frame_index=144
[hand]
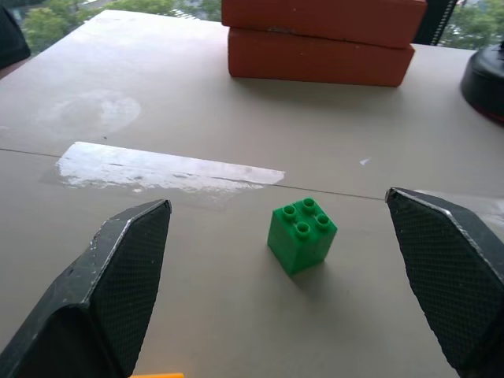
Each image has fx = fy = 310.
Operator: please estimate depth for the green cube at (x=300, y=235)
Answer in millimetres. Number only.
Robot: 183
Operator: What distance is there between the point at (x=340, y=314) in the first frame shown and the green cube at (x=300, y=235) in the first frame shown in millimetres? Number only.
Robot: 54
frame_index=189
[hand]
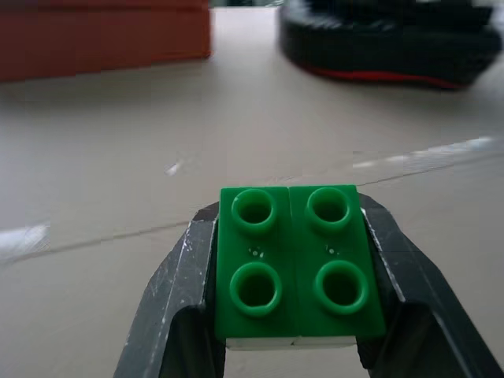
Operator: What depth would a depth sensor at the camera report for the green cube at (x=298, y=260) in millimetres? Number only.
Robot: 66
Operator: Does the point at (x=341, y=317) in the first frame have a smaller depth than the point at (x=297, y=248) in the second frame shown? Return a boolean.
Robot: False
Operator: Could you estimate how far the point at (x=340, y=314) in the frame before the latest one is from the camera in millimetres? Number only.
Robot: 186
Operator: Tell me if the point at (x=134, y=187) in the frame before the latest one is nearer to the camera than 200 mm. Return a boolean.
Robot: False
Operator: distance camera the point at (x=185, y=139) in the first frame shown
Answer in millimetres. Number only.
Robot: 315
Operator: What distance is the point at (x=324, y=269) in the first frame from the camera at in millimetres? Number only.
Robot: 209
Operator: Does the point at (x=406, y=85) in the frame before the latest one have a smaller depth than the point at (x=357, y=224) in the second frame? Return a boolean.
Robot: False
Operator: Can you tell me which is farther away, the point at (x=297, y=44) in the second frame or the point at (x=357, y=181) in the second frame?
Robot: point at (x=297, y=44) in the second frame
